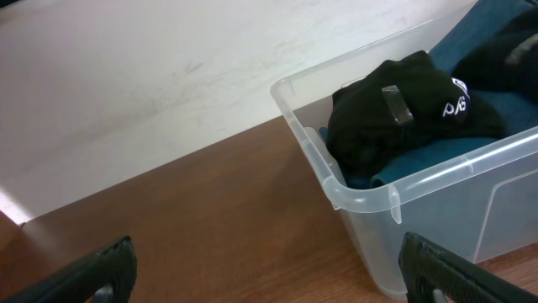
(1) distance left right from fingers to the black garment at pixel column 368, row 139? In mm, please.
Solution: 83 mm to the right
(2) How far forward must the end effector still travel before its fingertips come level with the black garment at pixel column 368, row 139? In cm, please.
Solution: 14 cm
